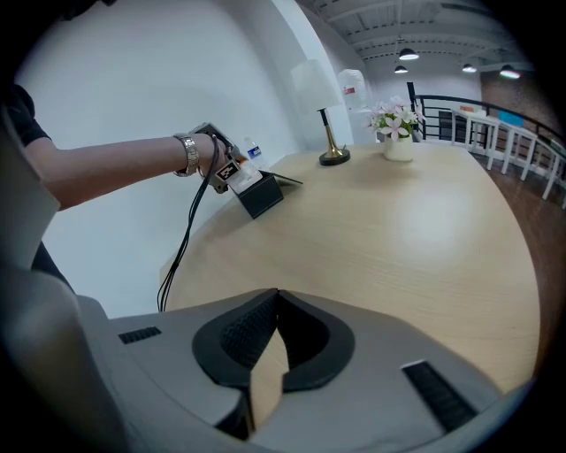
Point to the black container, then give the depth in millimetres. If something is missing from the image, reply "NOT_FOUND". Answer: (263, 196), 392 mm
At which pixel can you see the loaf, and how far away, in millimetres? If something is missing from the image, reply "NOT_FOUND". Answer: NOT_FOUND
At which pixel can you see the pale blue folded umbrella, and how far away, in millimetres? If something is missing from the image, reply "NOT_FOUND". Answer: NOT_FOUND
